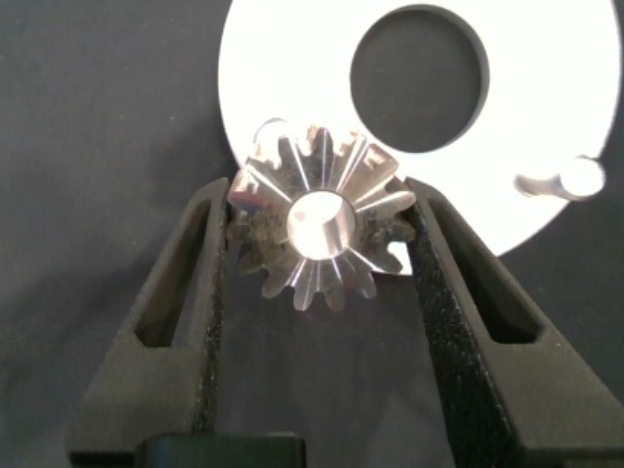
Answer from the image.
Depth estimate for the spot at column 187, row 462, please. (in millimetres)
57 millimetres
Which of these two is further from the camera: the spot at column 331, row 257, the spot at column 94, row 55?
the spot at column 94, row 55
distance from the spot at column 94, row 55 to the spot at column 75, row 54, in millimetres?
6 millimetres
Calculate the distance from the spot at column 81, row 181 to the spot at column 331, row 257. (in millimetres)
110 millimetres
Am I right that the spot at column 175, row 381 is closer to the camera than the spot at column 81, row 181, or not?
yes
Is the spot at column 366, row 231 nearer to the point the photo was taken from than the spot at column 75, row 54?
yes
